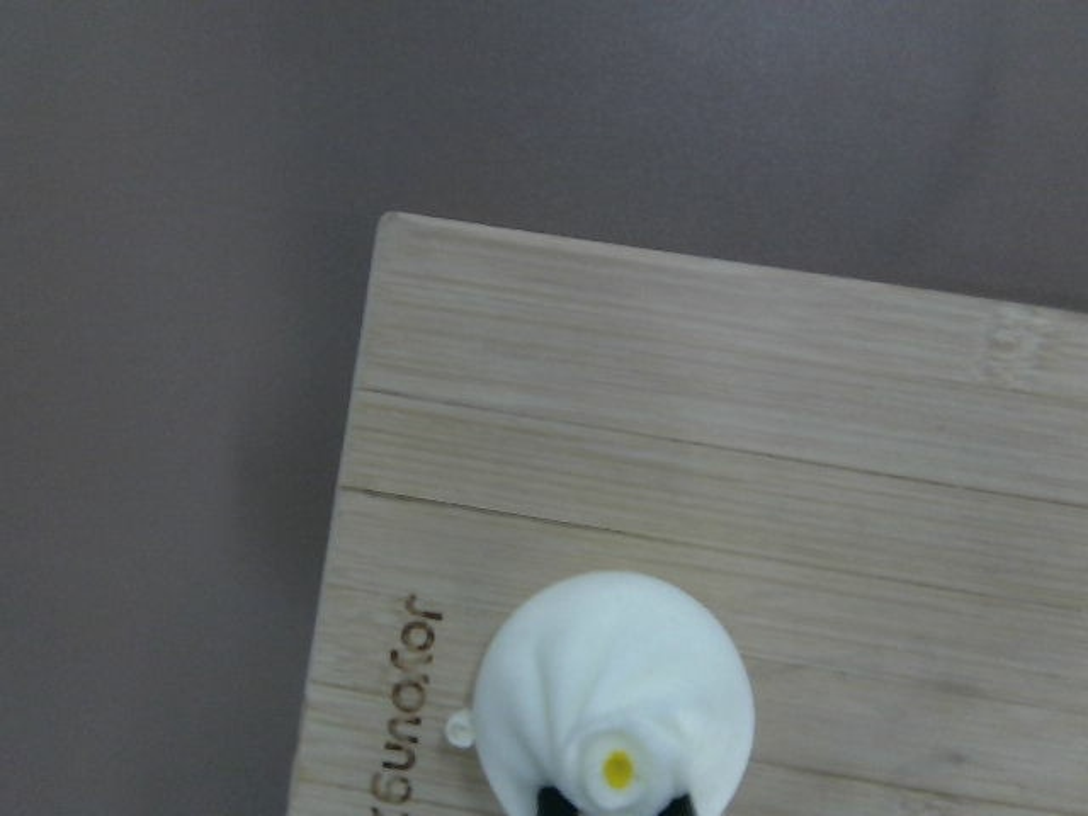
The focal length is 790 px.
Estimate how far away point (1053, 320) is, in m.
0.175
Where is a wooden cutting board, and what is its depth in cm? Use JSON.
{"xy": [714, 390], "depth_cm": 17.8}
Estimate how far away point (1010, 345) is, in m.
0.176
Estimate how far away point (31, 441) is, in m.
0.198
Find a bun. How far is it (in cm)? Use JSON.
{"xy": [614, 706], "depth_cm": 14.4}
